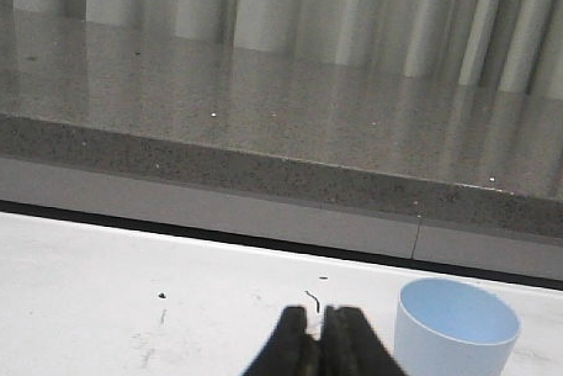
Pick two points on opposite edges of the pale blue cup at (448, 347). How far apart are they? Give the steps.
Actual size ≈ 6.8 cm
Edge pixels: (395, 322), (500, 372)
Size in the image = √((500 - 395)² + (372 - 322)²) = 116 px
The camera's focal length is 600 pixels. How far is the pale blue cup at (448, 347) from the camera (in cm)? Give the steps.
Depth = focal length × actual size / size in the image = 600 × 6.8 / 116 = 35.2 cm
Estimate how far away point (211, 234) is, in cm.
60.1
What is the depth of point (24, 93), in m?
0.622
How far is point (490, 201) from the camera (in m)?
0.575
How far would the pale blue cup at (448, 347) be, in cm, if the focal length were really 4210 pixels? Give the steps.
Depth = focal length × actual size / size in the image = 4210 × 6.8 / 116 = 246.8 cm
